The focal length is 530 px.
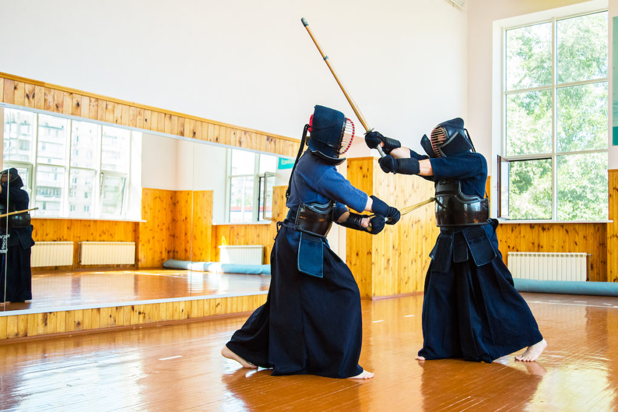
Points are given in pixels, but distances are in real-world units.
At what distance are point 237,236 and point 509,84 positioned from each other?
21.6 ft

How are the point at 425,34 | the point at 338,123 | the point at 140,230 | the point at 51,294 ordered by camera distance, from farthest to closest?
the point at 425,34 > the point at 140,230 > the point at 51,294 > the point at 338,123

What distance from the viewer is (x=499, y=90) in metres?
9.59

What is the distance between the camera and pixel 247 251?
220 inches

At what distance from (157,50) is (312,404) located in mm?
3364

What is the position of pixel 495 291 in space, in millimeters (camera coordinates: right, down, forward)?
(1136, 518, 3205)

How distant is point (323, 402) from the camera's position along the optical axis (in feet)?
7.59

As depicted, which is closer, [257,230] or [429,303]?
[429,303]

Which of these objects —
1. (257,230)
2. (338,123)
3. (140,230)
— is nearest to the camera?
(338,123)

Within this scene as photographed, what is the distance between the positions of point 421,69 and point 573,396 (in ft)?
21.0

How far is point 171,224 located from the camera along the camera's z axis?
4.99 meters

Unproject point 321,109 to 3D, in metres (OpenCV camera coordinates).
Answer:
(0.06, -0.50, 2.75)

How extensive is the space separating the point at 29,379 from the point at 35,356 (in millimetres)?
611

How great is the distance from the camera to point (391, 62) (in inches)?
292

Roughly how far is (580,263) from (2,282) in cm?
800

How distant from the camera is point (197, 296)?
489 cm

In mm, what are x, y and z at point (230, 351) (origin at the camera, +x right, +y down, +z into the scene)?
(-435, 809, 2930)

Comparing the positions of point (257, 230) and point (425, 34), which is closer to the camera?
point (257, 230)

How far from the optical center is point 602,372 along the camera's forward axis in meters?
2.96

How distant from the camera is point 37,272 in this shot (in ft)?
12.8

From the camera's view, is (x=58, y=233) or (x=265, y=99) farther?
(x=265, y=99)

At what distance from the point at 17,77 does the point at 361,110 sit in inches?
164

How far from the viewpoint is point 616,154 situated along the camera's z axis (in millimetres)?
8109
